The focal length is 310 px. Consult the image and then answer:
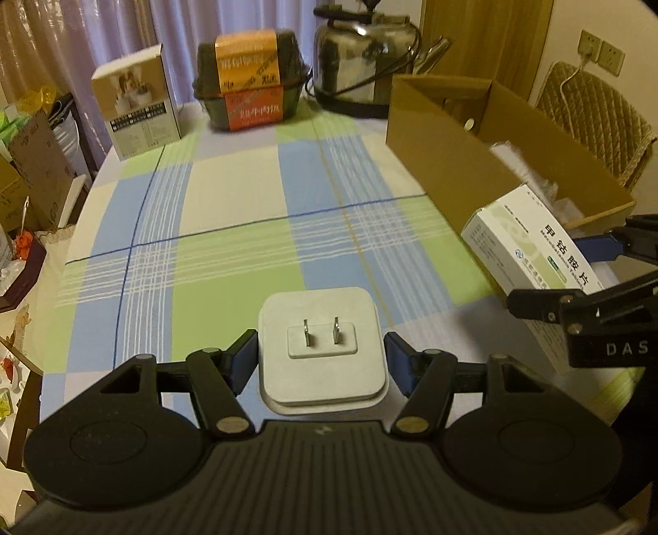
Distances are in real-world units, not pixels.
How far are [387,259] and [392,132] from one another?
238 mm

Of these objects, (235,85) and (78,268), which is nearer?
(78,268)

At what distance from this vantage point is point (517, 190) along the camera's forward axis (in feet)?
0.605

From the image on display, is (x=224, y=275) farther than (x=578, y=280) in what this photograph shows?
Yes

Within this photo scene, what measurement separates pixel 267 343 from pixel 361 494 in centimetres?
9.5

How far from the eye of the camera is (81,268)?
32.9 cm

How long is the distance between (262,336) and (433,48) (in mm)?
552

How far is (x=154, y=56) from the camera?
366mm

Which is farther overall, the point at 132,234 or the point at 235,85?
the point at 235,85

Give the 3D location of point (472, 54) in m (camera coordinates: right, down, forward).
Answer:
(0.427, -0.599, 0.656)

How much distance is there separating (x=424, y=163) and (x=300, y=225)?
0.619 feet

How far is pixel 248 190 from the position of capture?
0.415 m

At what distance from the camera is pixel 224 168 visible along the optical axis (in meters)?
0.448

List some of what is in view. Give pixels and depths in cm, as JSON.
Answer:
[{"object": "white square plug adapter", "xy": [323, 350], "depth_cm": 12.7}]

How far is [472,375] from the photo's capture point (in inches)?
3.35

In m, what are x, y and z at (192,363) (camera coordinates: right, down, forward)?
(-0.043, 0.032, 0.090)

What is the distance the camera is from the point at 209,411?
0.064 metres

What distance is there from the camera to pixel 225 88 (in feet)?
1.404
